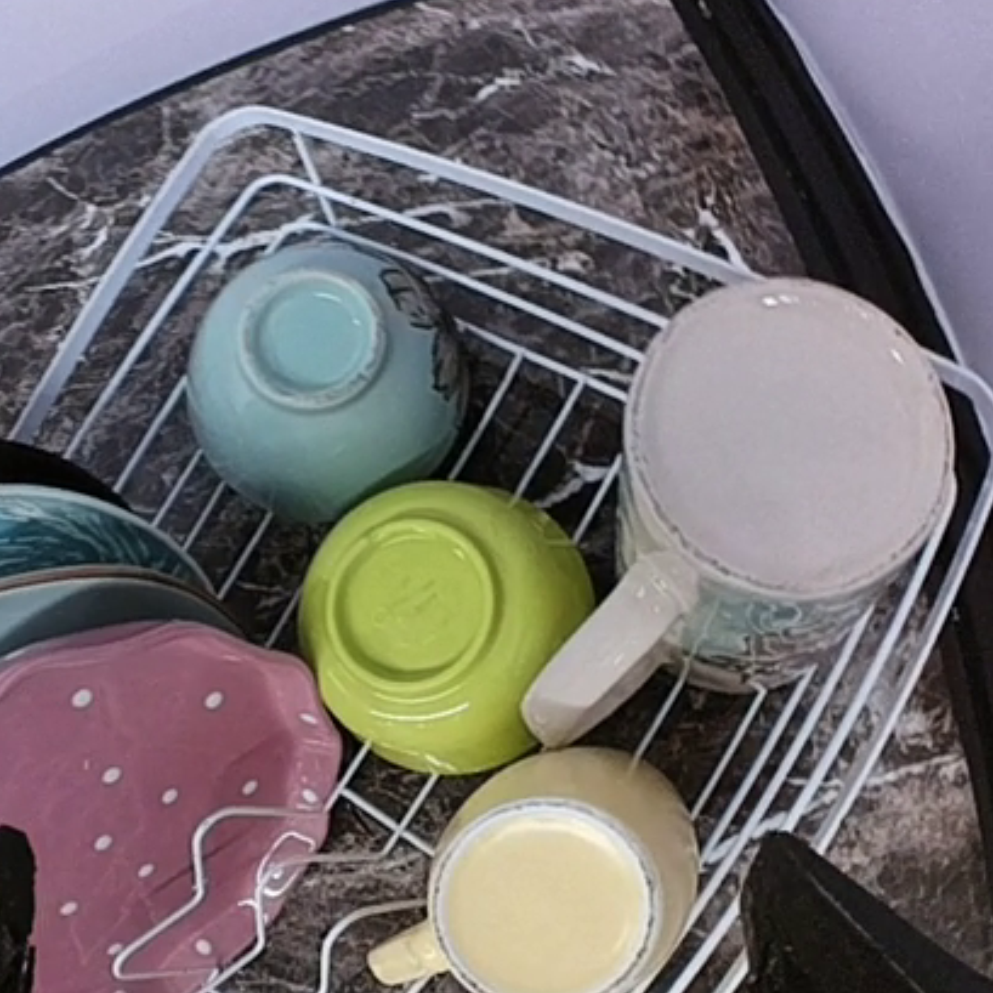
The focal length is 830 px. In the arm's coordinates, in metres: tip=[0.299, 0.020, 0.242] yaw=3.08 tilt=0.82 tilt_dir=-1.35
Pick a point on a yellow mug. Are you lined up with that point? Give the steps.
Yellow mug: pixel (564, 867)
Going straight down, the gripper lands at: (520, 820)
Error right in the image ≈ 0.011 m
Error up in the image ≈ -0.012 m
Image right, in the arm's axes = (cos(yaw), sin(yaw)) = (cos(3.08), sin(3.08)) = (-0.998, 0.062)
Image up, in the arm's axes = (-sin(yaw), cos(yaw)) = (-0.062, -0.998)
Move = error right × image right + error up × image up = 0.011 × (-0.998, 0.062) + (-0.012) × (-0.062, -0.998) = (-0.010, 0.013) m
New position = tip + move = (0.299, 0.020) + (-0.010, 0.013) = (0.289, 0.033) m
Distance to move = √((-0.010)² + 0.013²) = 0.016 m
Lined up (within 0.02 m)? 0.016 < 0.02, so yes
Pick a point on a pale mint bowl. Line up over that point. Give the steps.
Pale mint bowl: pixel (326, 365)
Going straight down, the gripper lands at: (520, 820)
Error right in the image ≈ -0.067 m
Error up in the image ≈ 0.148 m
Image right, in the arm's axes = (cos(yaw), sin(yaw)) = (cos(3.08), sin(3.08)) = (-0.998, 0.062)
Image up, in the arm's axes = (-sin(yaw), cos(yaw)) = (-0.062, -0.998)
Move = error right × image right + error up × image up = -0.067 × (-0.998, 0.062) + 0.148 × (-0.062, -0.998) = (0.058, -0.152) m
New position = tip + move = (0.299, 0.020) + (0.058, -0.152) = (0.357, -0.132) m
Distance to move = √(0.058² + (-0.152)²) = 0.163 m
Lined up to begin with (within 0.02 m)? 0.163 ≥ 0.02, so no
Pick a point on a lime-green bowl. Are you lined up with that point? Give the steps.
Lime-green bowl: pixel (445, 591)
Going straight down, the gripper lands at: (520, 820)
Error right in the image ≈ -0.031 m
Error up in the image ≈ 0.069 m
Image right, in the arm's axes = (cos(yaw), sin(yaw)) = (cos(3.08), sin(3.08)) = (-0.998, 0.062)
Image up, in the arm's axes = (-sin(yaw), cos(yaw)) = (-0.062, -0.998)
Move = error right × image right + error up × image up = -0.031 × (-0.998, 0.062) + 0.069 × (-0.062, -0.998) = (0.027, -0.071) m
New position = tip + move = (0.299, 0.020) + (0.027, -0.071) = (0.326, -0.051) m
Distance to move = √(0.027² + (-0.071)²) = 0.076 m
Lined up (within 0.02 m)? 0.076 ≥ 0.02, so no
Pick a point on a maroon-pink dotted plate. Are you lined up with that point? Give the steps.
Maroon-pink dotted plate: pixel (100, 746)
Going straight down, the gripper lands at: (520, 820)
Error right in the image ≈ -0.126 m
Error up in the image ≈ 0.016 m
Image right, in the arm's axes = (cos(yaw), sin(yaw)) = (cos(3.08), sin(3.08)) = (-0.998, 0.062)
Image up, in the arm's axes = (-sin(yaw), cos(yaw)) = (-0.062, -0.998)
Move = error right × image right + error up × image up = -0.126 × (-0.998, 0.062) + 0.016 × (-0.062, -0.998) = (0.125, -0.024) m
New position = tip + move = (0.299, 0.020) + (0.125, -0.024) = (0.424, -0.004) m
Distance to move = √(0.125² + (-0.024)²) = 0.127 m
Lined up (within 0.02 m)? 0.127 ≥ 0.02, so no
